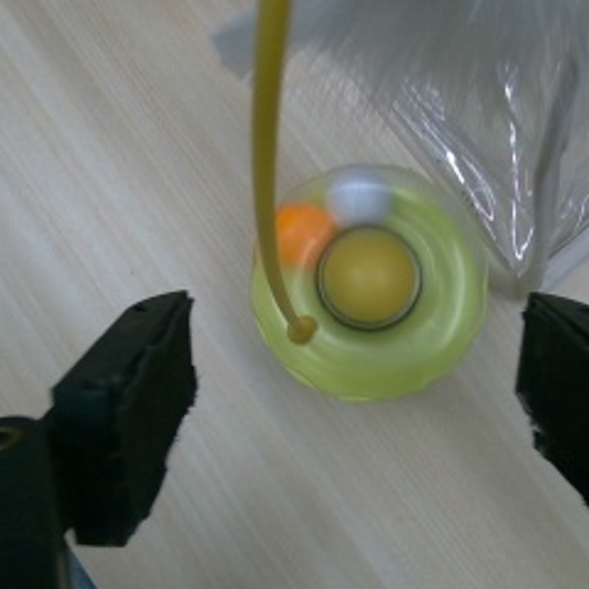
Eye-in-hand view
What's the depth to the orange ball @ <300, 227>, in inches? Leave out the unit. 7.4
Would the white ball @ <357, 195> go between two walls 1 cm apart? no
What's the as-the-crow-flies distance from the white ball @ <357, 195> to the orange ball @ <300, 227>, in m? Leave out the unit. 0.023
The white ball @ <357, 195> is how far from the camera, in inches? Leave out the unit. 7.4
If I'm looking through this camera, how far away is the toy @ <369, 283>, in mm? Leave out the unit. 180
